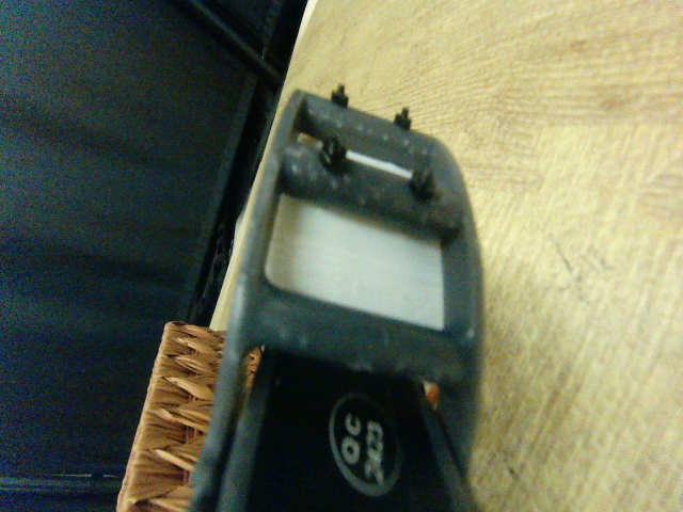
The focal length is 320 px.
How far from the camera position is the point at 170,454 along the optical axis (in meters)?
0.142

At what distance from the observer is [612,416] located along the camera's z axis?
0.059m

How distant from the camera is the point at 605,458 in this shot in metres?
0.058

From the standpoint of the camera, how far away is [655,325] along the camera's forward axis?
5.8 centimetres

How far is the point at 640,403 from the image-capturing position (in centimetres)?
5.6

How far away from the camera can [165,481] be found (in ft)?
0.428

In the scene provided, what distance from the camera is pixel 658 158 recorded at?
6.6 cm
